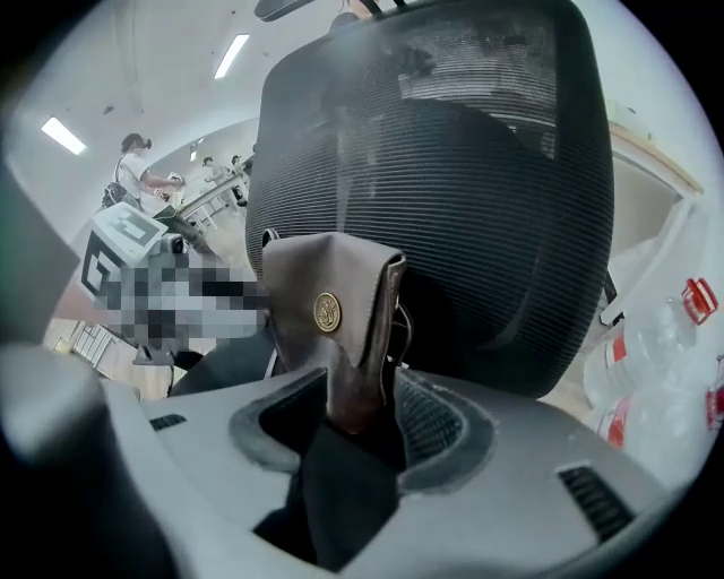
Query: Estimate depth: point (484,364). In millimeters, please.
Result: 131 millimeters or so.
Query: How much farther off is point (260,178) than point (448,213), in millimeters?
Result: Depth difference is 108 millimeters.
Query: Which is the more faraway one, point (345,181) or point (298,383)?
Result: The more distant is point (345,181).
Query: Depth reading at point (437,195), in millimeters?
Result: The camera is 114 millimeters from point (437,195).
